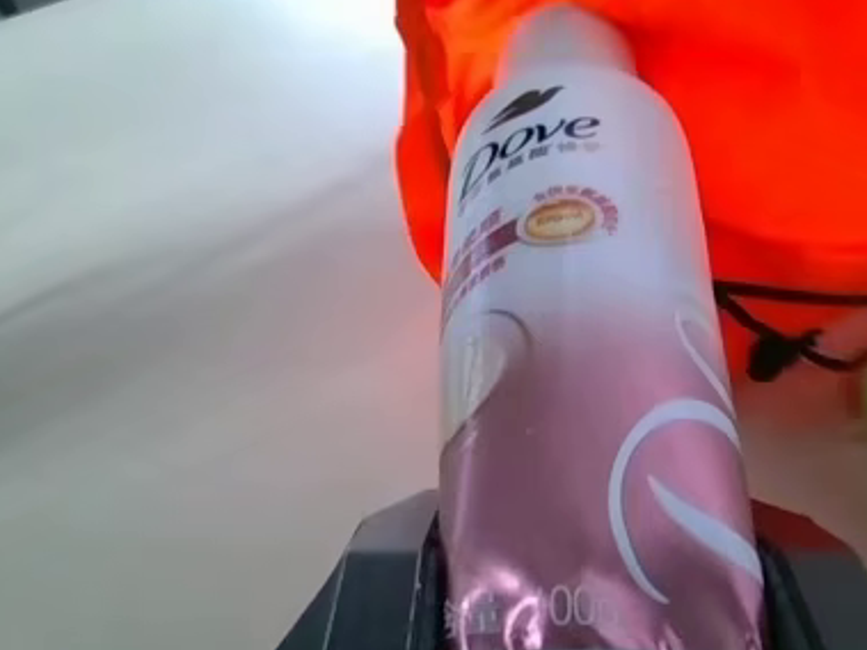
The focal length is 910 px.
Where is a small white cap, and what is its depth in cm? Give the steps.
Location: (561, 33)
Edges: (506, 46), (620, 36)
Span in pixels = sqrt((620 - 506)^2 + (46 - 36)^2) = 114 px
True span: about 1.8 cm
Depth = focal length * true span / span in pixels = 910 * 1.8 / 114 = 14.4 cm
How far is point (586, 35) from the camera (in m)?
0.137
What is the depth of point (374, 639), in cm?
6.6
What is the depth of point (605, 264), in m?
0.093
